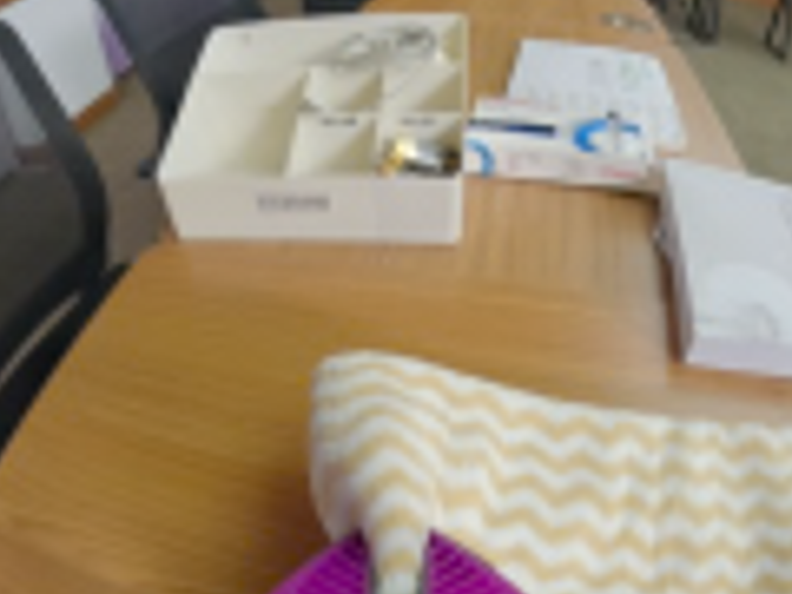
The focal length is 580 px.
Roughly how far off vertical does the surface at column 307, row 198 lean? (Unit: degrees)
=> 2
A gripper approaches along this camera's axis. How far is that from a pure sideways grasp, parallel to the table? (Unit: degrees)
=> 43
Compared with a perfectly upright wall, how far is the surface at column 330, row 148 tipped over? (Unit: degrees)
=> 52
